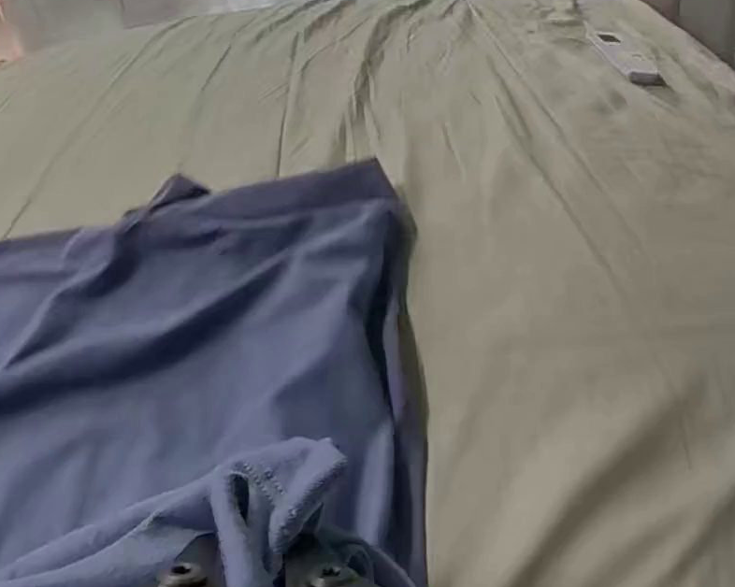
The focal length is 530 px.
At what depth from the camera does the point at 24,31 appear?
3136 mm

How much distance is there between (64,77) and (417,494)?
800 millimetres

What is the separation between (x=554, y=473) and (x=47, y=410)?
28.7 centimetres

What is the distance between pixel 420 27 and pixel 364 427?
0.623 metres

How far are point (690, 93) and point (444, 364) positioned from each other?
50.7cm

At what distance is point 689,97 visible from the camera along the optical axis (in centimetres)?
53.3

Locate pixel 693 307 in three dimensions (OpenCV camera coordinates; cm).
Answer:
(22.4, 0.7, 32.4)

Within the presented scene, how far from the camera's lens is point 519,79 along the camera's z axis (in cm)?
55.7

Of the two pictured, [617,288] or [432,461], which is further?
[617,288]

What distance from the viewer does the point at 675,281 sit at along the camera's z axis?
34.0cm

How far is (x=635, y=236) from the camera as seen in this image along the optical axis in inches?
14.69

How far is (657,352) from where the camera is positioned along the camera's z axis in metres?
0.300

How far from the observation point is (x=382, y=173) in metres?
0.400

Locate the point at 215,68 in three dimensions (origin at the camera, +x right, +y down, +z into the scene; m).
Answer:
(-0.186, -0.294, 0.628)

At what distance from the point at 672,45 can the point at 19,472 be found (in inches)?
34.98

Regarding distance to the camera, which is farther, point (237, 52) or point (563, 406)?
point (237, 52)

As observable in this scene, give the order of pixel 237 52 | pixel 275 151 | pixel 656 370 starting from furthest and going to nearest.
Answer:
pixel 237 52 → pixel 275 151 → pixel 656 370

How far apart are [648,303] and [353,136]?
0.957 ft

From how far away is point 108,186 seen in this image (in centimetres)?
44.6

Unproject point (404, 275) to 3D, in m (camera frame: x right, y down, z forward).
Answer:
(0.025, -0.012, 0.349)

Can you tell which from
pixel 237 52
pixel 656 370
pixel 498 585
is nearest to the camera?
pixel 498 585

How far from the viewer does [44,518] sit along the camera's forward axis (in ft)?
0.745

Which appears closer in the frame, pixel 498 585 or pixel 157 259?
pixel 498 585
